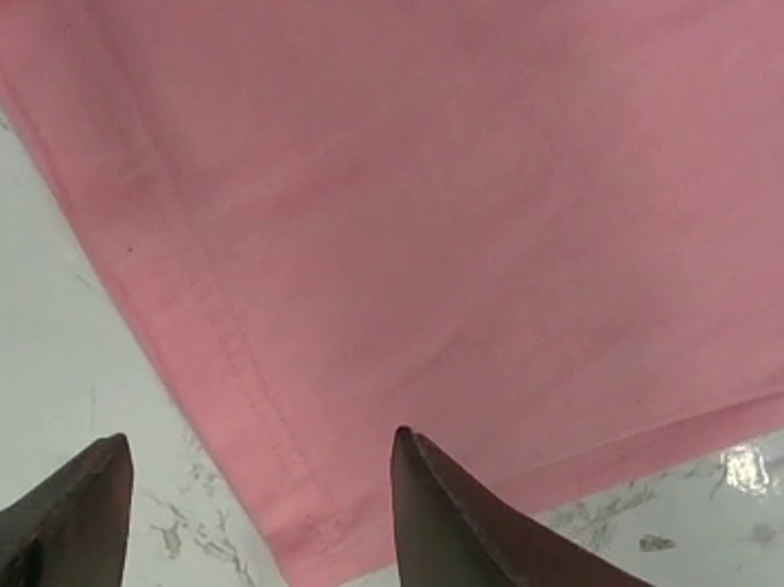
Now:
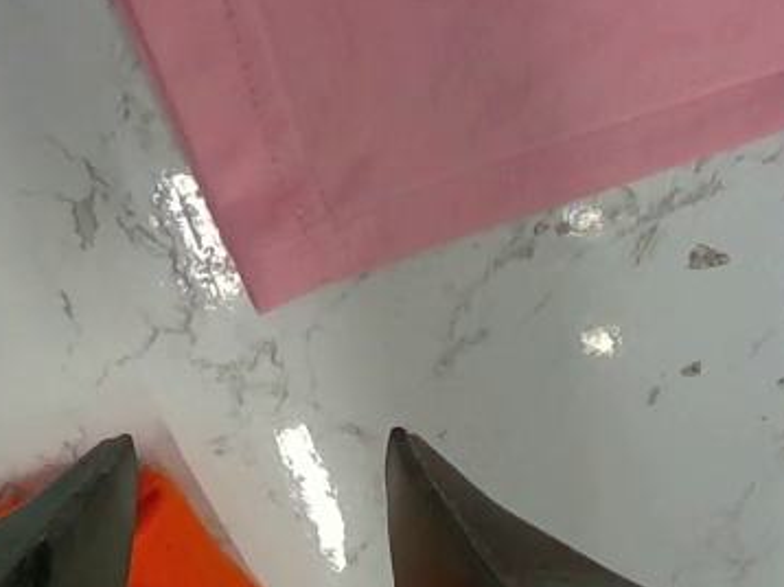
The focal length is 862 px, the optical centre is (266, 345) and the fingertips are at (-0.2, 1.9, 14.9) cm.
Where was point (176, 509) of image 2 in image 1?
out of view
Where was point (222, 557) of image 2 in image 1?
out of view
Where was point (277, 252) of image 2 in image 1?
[311, 558]
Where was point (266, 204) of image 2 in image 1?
[298, 532]
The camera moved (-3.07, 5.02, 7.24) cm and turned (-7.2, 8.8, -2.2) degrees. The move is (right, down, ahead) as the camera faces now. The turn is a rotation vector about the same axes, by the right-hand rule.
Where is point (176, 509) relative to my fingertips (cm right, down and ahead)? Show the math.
Same point in image 1: out of view, so can't triangulate
Estimated depth ≈ 20.9 cm
Right of the camera = (x - centre x) × depth / focal length = (176 - 266) × 20.9 / 862 = -2.2 cm
Down from the camera = (y - centre y) × depth / focal length = (509 - 345) × 20.9 / 862 = 4.0 cm
Offset = (right, down, depth) - fingertips = (-2.2, 4.0, 20.9) - (-0.2, 1.9, 14.9) = (-2.0, 2.1, 6.0) cm
Between the fingers? no
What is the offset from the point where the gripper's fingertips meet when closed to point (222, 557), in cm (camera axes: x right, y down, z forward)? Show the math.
Same point in image 1: out of view, so can't triangulate
Estimated depth ≈ 23.3 cm
Right of the camera = (x - centre x) × depth / focal length = (222 - 266) × 23.3 / 862 = -1.2 cm
Down from the camera = (y - centre y) × depth / focal length = (557 - 345) × 23.3 / 862 = 5.7 cm
Offset = (right, down, depth) - fingertips = (-1.2, 5.7, 23.3) - (-0.2, 1.9, 14.9) = (-1.0, 3.8, 8.4) cm
Between the fingers? no
